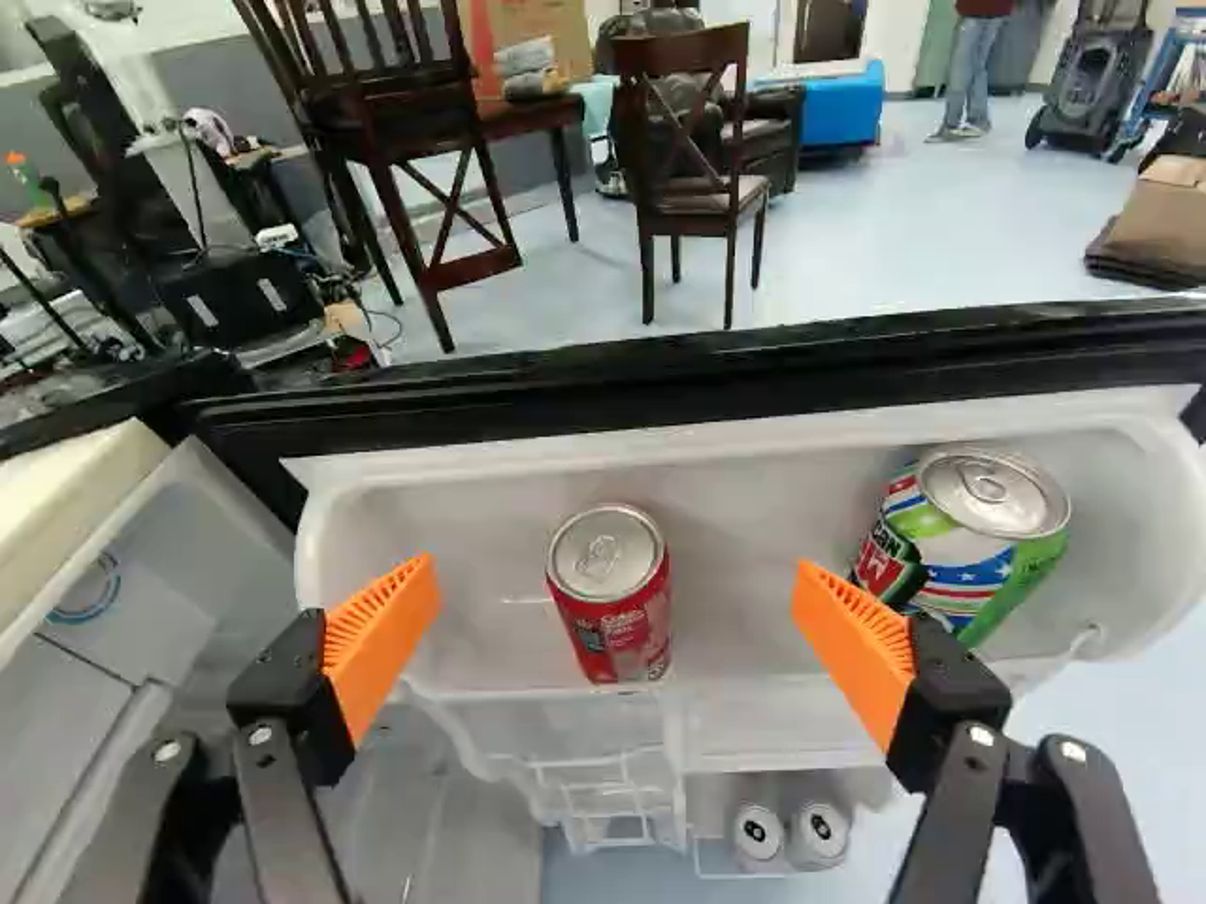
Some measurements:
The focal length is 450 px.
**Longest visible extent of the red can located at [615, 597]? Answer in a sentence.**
The maximum extent of the red can located at [615, 597] is roughly 9.4 cm.

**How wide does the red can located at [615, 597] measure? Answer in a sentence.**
For the red can located at [615, 597], the width is 5.3 cm.

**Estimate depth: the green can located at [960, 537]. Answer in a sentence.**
From the viewpoint of this photo, the green can located at [960, 537] is 17.4 cm away.

